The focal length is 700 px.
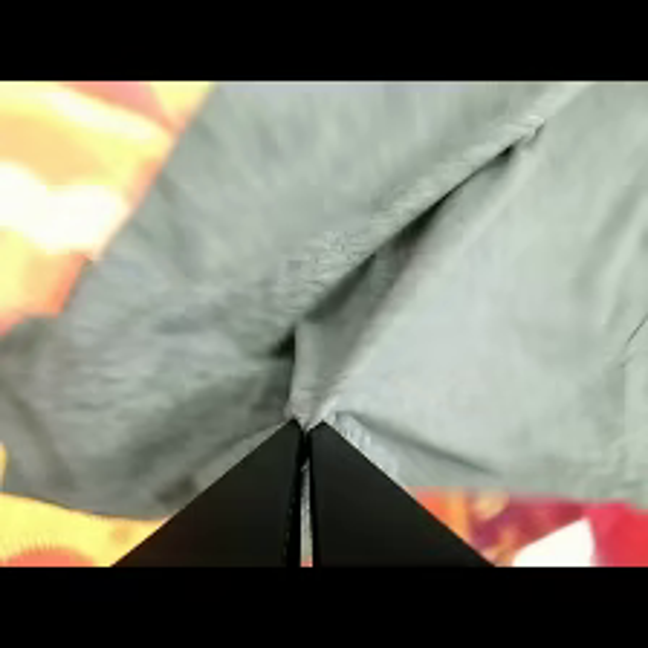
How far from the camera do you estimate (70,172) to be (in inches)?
9.19

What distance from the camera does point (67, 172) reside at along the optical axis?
233mm

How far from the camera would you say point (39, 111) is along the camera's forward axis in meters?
0.227

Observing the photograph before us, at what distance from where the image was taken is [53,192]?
234 mm

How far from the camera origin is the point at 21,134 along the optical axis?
0.227m

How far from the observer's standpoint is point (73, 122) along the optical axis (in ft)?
0.755

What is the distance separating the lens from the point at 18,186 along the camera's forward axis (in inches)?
9.07
